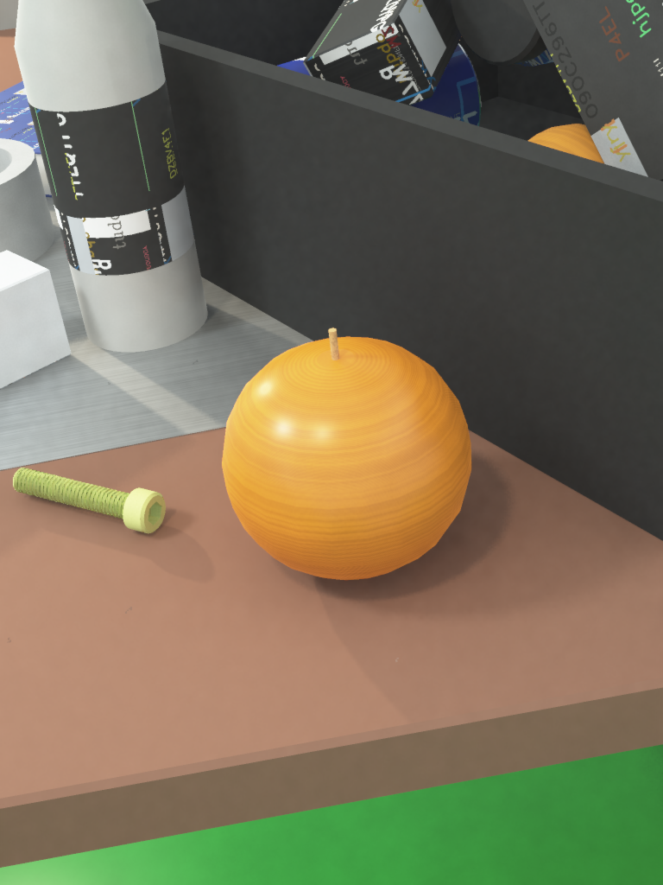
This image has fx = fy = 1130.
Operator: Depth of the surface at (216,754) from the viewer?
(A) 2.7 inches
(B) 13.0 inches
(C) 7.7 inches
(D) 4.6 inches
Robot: (B)
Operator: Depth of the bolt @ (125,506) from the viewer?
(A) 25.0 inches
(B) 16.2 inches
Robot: (B)
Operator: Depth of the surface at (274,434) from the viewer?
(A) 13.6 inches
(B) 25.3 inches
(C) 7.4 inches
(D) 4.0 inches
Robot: (A)
